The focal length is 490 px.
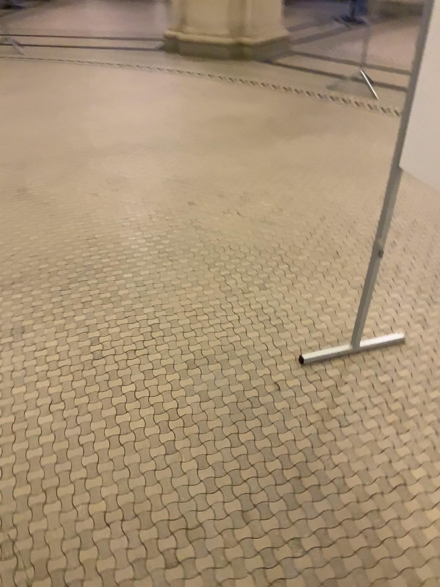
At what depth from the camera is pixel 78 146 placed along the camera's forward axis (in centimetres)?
348

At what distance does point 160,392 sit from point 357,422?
659 mm

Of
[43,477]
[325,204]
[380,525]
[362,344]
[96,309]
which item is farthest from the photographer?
[325,204]

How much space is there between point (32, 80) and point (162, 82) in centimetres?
134

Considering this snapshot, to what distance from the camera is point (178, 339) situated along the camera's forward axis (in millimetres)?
1879

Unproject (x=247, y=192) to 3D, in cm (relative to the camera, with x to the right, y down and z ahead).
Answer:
(17, -56, 287)

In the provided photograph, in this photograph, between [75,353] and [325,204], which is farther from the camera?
[325,204]

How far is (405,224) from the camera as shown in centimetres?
259

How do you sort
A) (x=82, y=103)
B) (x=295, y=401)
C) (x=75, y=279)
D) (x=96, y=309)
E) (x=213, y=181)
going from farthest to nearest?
1. (x=82, y=103)
2. (x=213, y=181)
3. (x=75, y=279)
4. (x=96, y=309)
5. (x=295, y=401)

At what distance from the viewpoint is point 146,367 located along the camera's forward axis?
176 centimetres

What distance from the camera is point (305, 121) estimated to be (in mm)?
3902

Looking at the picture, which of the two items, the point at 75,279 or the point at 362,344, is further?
the point at 75,279

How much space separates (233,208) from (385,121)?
1.98 metres

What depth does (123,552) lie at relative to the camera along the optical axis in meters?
1.25

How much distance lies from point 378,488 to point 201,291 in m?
1.07

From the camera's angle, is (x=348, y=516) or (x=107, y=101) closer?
(x=348, y=516)

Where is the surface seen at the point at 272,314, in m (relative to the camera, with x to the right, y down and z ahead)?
(0.22, 0.11, 1.99)

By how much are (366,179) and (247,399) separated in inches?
75.7

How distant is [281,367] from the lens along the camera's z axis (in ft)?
5.78

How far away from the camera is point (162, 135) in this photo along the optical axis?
3.65 m

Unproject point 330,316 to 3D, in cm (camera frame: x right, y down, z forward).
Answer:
(45, 12, 197)

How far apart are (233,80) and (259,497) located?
4419 millimetres

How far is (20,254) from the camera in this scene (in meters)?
2.37
